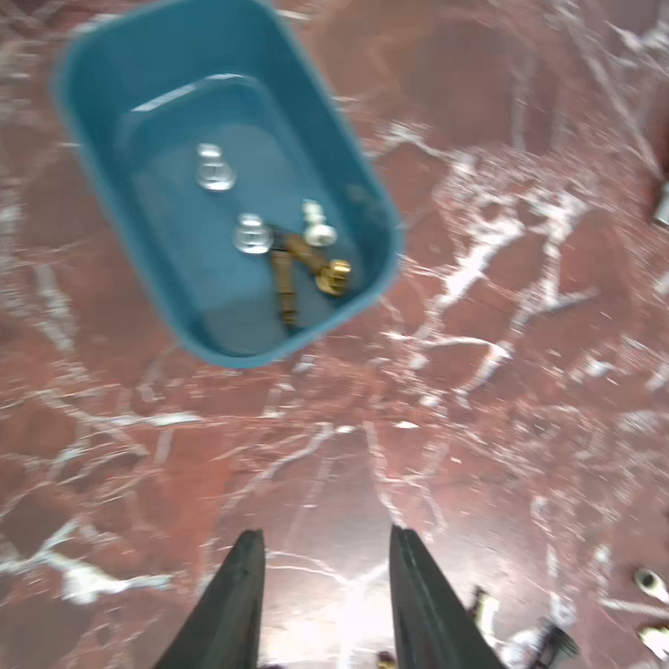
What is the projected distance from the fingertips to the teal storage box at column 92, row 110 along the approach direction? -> About 24.8 cm.
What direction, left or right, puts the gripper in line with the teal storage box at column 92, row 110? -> Left.
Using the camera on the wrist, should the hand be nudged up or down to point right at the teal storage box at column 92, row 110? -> Up.
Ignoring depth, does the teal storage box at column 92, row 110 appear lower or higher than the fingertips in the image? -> Higher.
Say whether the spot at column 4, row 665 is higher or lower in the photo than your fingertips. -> Lower.
